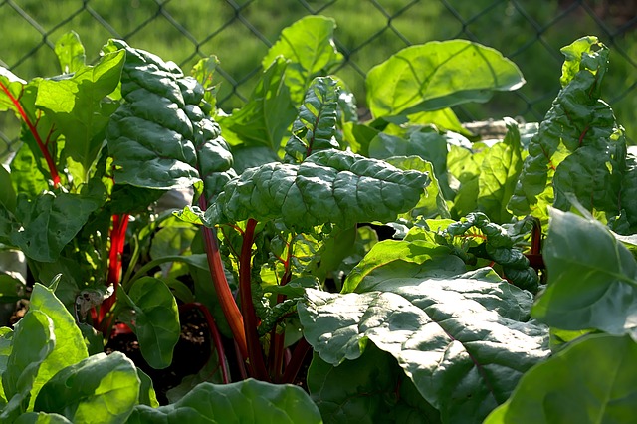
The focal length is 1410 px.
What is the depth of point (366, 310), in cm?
125.1
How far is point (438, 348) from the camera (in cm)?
117.8
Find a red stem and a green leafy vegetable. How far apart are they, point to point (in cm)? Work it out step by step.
Red stem: pixel (223, 288), depth ≈ 143.9 cm
Green leafy vegetable: pixel (319, 192), depth ≈ 121.9 cm
Difference across the image ≈ 13.7 cm
Depth difference = 143.9 − 121.9 = 22.0 cm
Total distance = √(difference across the image² + depth difference²) = √(13.7² + 22.0²) = 25.9 cm
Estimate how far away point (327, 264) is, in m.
1.506
